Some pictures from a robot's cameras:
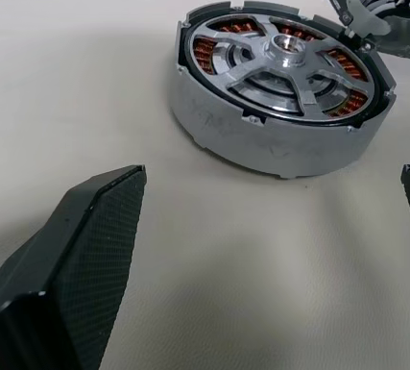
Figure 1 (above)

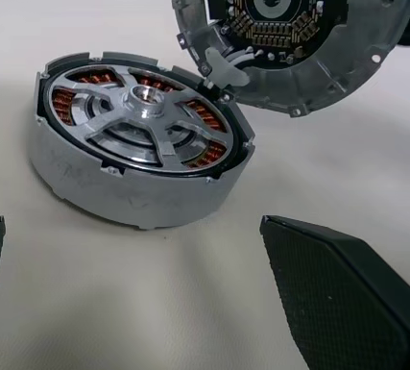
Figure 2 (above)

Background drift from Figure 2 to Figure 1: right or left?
right
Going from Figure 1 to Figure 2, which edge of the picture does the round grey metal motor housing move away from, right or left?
right
